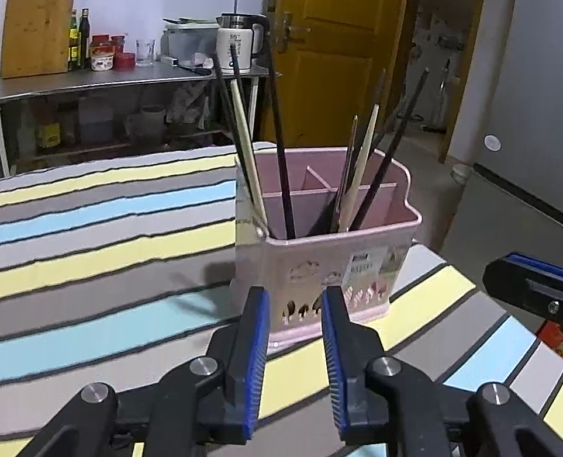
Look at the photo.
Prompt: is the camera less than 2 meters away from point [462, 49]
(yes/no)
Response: no

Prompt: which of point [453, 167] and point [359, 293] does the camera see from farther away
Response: point [453, 167]

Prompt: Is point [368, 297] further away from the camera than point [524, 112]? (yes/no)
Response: no

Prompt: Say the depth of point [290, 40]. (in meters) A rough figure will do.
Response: 1.4 meters

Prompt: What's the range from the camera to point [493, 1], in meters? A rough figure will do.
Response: 2.0 meters

